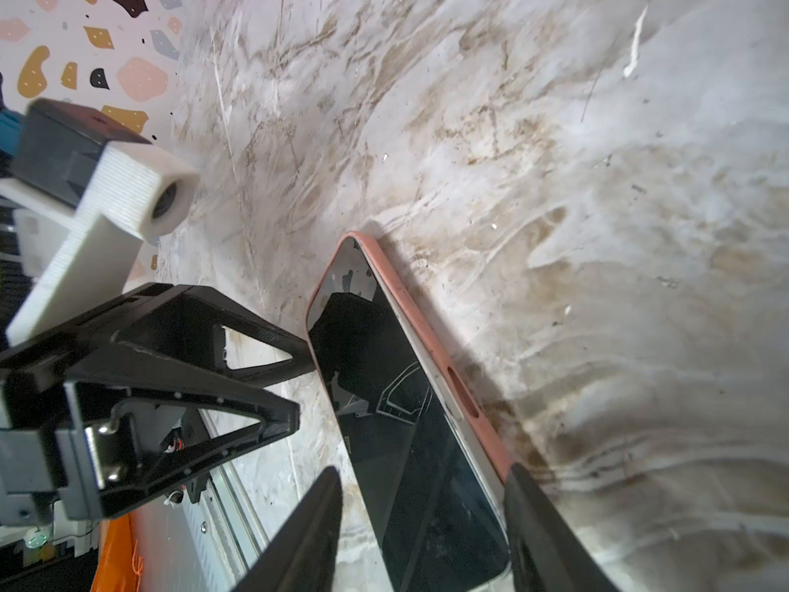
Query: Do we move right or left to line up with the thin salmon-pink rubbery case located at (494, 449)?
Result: right
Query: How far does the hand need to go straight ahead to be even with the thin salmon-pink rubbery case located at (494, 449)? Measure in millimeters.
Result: about 20 millimetres
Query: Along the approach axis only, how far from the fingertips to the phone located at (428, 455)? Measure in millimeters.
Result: about 25 millimetres
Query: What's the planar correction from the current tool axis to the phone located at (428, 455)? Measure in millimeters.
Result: right by 3 millimetres, down by 21 millimetres
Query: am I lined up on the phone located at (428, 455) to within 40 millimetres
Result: yes
